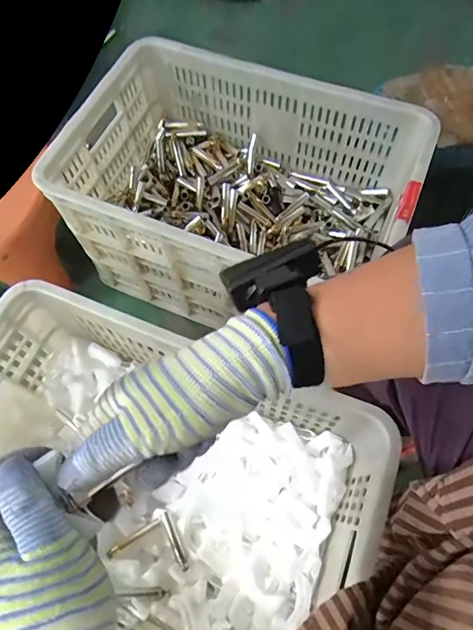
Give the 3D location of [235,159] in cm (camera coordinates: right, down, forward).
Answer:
(-0.2, -29.2, 80.6)

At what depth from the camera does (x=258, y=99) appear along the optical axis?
72.6cm

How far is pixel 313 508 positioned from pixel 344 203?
0.53 metres

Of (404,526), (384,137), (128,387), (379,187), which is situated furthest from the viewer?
(379,187)

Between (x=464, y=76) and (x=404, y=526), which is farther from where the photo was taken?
(x=464, y=76)

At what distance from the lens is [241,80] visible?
71.2 cm

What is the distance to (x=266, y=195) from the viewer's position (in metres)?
0.80

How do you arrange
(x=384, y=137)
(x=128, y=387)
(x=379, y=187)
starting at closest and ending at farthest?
(x=128, y=387)
(x=384, y=137)
(x=379, y=187)

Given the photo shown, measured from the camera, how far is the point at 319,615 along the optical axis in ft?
1.37

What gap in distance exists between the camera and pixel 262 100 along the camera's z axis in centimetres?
72.5

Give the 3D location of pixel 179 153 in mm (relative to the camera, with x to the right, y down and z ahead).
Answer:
(-110, -313, 837)

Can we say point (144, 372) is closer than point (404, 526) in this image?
Yes

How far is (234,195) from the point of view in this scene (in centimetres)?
79.1

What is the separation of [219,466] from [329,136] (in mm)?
574

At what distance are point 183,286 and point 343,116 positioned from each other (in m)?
0.38

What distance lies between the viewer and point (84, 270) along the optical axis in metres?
0.86

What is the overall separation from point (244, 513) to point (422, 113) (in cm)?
63.5

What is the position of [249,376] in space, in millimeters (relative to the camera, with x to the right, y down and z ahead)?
(8, 37, 259)

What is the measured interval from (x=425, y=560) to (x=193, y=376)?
0.31m

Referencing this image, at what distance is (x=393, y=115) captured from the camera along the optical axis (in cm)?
65.1

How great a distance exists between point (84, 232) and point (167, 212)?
0.495ft

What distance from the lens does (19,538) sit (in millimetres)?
237

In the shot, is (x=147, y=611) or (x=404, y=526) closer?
(x=404, y=526)
